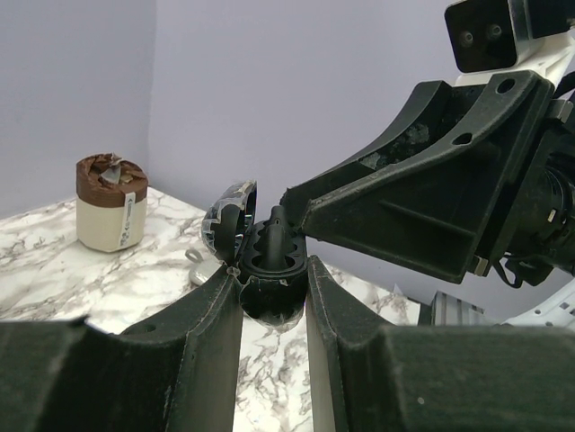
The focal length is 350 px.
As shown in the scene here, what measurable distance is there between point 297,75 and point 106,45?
0.370 metres

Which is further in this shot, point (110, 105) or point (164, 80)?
point (164, 80)

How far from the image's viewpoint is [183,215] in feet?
2.494

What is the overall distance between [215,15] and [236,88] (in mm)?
142

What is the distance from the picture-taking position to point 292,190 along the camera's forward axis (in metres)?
0.175

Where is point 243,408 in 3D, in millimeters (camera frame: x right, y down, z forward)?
(-54, 215, 400)

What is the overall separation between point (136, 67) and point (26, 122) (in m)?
0.252

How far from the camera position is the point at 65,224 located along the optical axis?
63.2cm

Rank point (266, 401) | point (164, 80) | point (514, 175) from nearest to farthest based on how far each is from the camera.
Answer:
point (514, 175), point (266, 401), point (164, 80)

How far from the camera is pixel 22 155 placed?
60.4cm

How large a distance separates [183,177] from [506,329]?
0.879 metres

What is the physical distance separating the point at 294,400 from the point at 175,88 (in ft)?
2.219

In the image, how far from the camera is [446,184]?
0.162m

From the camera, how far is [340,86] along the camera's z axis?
2.101 feet

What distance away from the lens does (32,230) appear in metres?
0.595

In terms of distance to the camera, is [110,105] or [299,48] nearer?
[299,48]

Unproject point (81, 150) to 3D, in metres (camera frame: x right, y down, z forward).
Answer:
(-0.422, -0.140, 0.706)

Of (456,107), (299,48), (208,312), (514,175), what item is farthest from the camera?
(299,48)

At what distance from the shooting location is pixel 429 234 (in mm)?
165

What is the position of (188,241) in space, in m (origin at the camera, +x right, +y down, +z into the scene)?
(-0.195, 0.041, 0.675)

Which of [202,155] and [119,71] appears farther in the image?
[202,155]

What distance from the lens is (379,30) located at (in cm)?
58.5

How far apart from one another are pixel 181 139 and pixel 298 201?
72.0 centimetres
